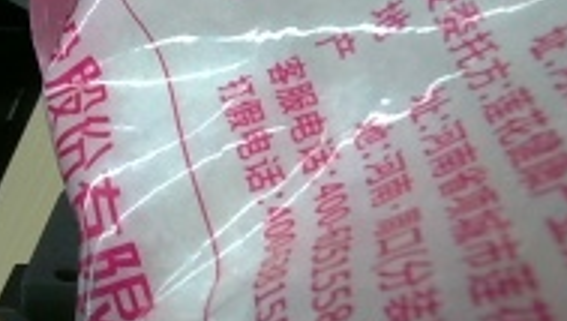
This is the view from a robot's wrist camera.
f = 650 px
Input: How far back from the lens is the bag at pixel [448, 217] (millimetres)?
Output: 63
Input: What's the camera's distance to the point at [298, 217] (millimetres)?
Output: 69
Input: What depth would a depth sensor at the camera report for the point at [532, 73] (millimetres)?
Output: 69
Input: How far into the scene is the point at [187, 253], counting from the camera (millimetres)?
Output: 72
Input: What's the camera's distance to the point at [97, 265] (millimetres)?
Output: 73
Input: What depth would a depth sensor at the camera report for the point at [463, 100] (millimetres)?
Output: 70
